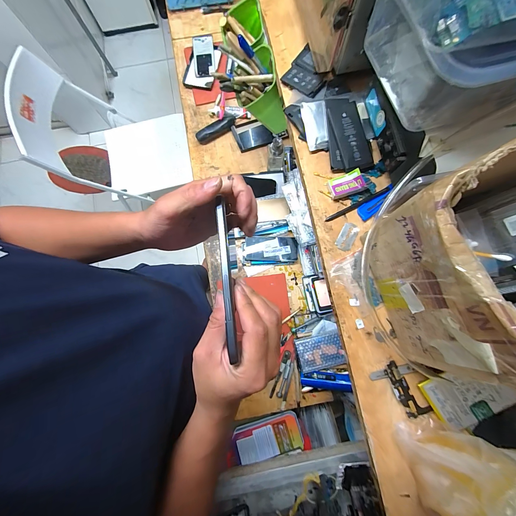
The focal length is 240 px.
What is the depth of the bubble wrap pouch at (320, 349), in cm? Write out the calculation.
Edges: (297, 357), (342, 347)
Real size: about 12.6 cm
Apparent size = sqrt((342 - 297)^2 + (357 - 347)^2) = 46 px
Depth = focal length * real size / apparent size = 240 * 12.6 / 46 = 65.7 cm
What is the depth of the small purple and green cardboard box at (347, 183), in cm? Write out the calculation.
Edges: (329, 192), (363, 178)
Real size: about 5.3 cm
Apparent size = sqrt((363 - 329)^2 + (192 - 178)^2) = 37 px
Depth = focal length * real size / apparent size = 240 * 5.3 / 37 = 34.4 cm
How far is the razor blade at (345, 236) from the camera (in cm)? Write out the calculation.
Edges: (353, 224), (340, 250)
Real size: about 4.1 cm
Apparent size = sqrt((353 - 340)^2 + (250 - 224)^2) = 29 px
Depth = focal length * real size / apparent size = 240 * 4.1 / 29 = 33.9 cm
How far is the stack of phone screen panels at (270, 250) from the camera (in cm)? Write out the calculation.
Edges: (242, 251), (297, 250)
Real size: about 17.0 cm
Apparent size = sqrt((297 - 242)^2 + (251 - 250)^2) = 55 px
Depth = focal length * real size / apparent size = 240 * 17.0 / 55 = 74.2 cm
